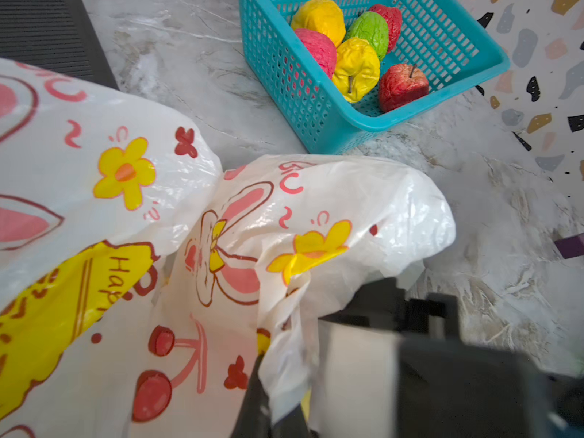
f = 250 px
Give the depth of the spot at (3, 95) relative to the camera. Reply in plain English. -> That's 81 mm.
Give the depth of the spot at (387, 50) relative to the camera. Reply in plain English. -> That's 394 mm.
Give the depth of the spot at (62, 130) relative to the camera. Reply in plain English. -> That's 92 mm.
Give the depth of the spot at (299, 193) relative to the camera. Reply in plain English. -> That's 115 mm.
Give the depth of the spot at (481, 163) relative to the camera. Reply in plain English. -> That's 461 mm.
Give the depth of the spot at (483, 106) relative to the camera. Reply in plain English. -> That's 542 mm.
